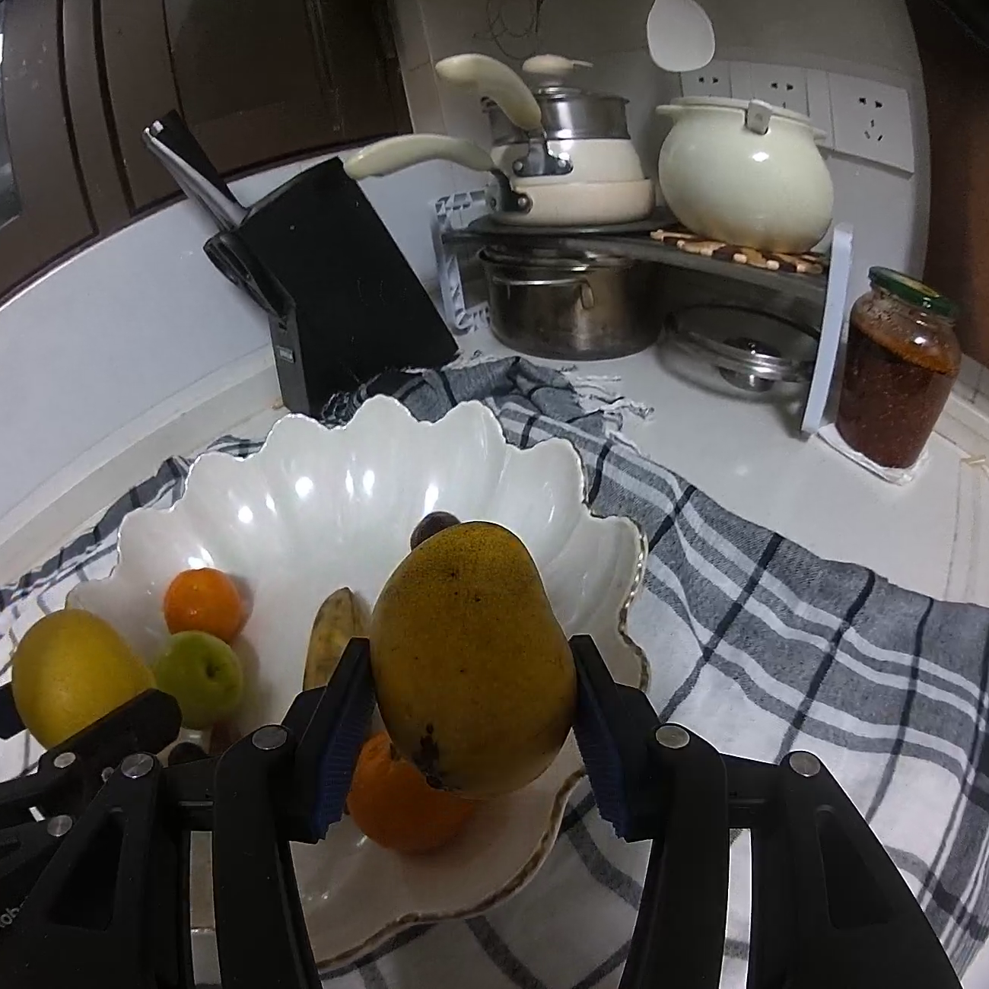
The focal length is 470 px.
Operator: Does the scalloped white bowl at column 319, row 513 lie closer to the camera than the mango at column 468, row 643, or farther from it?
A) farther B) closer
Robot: A) farther
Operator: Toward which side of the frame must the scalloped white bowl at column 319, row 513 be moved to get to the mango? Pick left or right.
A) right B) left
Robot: A) right
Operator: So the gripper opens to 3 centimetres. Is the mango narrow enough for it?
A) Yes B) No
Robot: B) No
